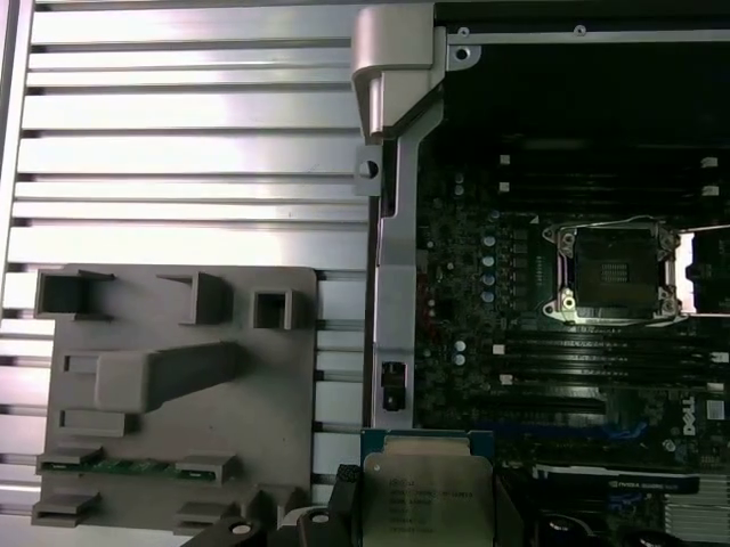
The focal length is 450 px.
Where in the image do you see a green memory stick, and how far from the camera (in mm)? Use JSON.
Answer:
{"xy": [138, 465], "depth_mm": 339}

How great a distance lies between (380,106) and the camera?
0.659 ft

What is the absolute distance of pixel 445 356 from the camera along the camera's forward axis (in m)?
0.33

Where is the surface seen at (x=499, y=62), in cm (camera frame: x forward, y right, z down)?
(21.0, 6.2, -10.2)

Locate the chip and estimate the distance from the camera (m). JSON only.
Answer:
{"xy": [428, 496], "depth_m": 0.137}

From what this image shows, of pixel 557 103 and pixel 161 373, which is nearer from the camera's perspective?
pixel 161 373

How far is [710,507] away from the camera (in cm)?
30.2

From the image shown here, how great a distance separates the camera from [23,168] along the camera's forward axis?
1.288 ft

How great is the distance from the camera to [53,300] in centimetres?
34.1

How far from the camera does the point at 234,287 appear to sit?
1.181 ft

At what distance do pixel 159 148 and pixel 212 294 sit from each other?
5.59 inches

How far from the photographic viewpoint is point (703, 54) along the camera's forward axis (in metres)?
0.20

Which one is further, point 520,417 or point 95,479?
point 95,479

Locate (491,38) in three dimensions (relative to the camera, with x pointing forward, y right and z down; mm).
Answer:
(195, 55, -105)

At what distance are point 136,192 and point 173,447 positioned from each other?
21.3cm

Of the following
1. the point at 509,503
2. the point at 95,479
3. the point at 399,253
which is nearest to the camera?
the point at 509,503

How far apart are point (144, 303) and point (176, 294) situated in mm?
28

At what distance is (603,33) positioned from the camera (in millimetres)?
192

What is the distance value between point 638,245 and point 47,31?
528mm
